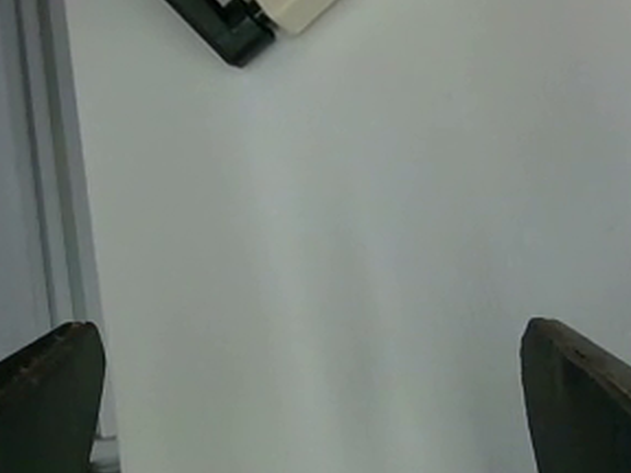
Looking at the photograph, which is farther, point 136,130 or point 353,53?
point 136,130

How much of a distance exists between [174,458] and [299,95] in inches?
6.82

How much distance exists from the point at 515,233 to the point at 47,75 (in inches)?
10.48

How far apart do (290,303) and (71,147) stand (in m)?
0.152

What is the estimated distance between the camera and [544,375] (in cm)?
13.2

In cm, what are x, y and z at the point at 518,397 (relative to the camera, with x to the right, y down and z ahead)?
(7.8, 6.2, 33.2)

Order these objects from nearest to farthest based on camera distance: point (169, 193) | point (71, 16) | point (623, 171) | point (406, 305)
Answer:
point (623, 171) < point (406, 305) < point (169, 193) < point (71, 16)

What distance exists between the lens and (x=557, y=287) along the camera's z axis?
329 mm

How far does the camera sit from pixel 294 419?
368 mm

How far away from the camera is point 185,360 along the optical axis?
390 mm

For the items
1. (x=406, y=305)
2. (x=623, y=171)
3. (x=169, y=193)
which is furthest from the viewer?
(x=169, y=193)

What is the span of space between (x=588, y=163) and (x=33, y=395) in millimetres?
262

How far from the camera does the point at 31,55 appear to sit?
0.466 meters

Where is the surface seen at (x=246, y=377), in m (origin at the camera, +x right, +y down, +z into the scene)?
(-0.031, 0.062, 0.377)

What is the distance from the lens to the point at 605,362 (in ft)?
0.388

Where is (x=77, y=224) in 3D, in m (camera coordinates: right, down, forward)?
(-0.120, -0.006, 0.431)

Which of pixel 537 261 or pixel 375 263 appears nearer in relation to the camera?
pixel 537 261

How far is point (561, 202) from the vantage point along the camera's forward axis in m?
0.331

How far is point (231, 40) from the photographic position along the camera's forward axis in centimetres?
36.8

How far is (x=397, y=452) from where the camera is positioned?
0.349m

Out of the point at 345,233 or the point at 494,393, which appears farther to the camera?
the point at 345,233

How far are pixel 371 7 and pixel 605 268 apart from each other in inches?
5.75

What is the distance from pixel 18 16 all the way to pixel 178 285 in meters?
0.197
